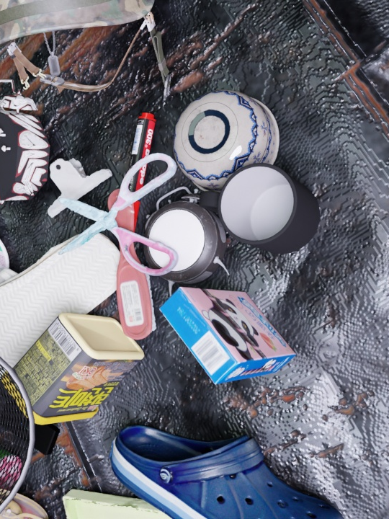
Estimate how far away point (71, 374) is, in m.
0.698
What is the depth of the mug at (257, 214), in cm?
67.0
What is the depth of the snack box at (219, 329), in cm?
63.5
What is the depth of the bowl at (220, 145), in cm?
71.2
